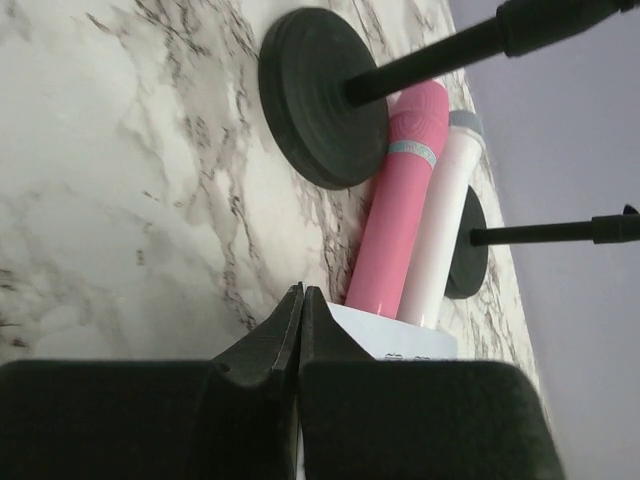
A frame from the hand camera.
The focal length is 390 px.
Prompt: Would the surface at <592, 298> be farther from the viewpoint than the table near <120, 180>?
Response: yes

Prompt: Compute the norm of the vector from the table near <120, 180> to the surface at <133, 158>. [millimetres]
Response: 11

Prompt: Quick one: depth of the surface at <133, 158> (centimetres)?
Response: 15.6

